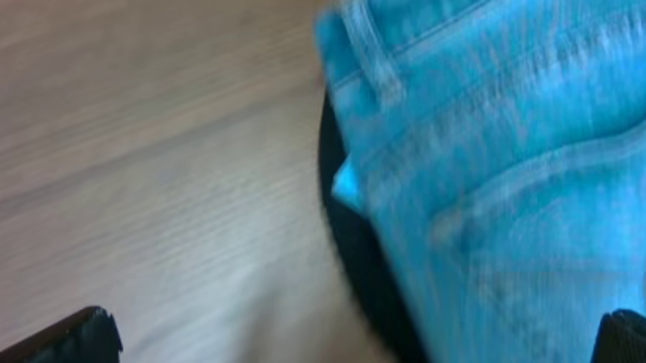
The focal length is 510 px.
| the jeans near 604,134 left-right offset relative to the gripper | 10 cm to the right |
| the back pocket left-right offset relative to the gripper | 11 cm to the right |
| the jeans near 604,134 forward offset from the gripper tips along the approach axis | 12 cm |
| gripper advance to level with the back pocket | 11 cm |
